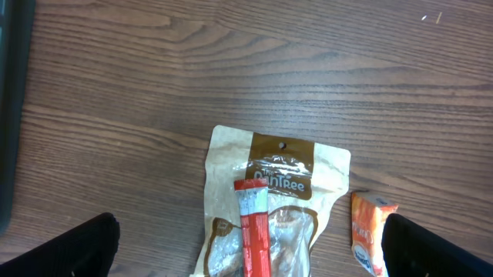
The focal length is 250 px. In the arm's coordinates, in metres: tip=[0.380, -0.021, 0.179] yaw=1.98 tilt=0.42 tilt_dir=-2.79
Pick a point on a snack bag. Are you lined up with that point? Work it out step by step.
Snack bag: at (302, 166)
Where the gripper would land: (242, 166)
Offset right in the picture ≈ 0.063 m
Offset up in the picture ≈ 0.000 m
Picture right, in the arm's axes = (cos(yaw), sin(yaw)) = (cos(1.98), sin(1.98)) = (-0.398, 0.917)
Picture up, in the arm's axes = (-sin(yaw), cos(yaw)) = (-0.917, -0.398)
Move = offset right × picture right + offset up × picture up = 0.063 × (-0.398, 0.917) + 0.000 × (-0.917, -0.398) = (-0.025, 0.058) m
Target = tip + move = (0.380, -0.021) + (-0.025, 0.058) = (0.355, 0.037) m
Length of the move = √((-0.025)² + 0.058²) = 0.063 m
Lined up (within 0.02 m)? 0.063 ≥ 0.02, so no
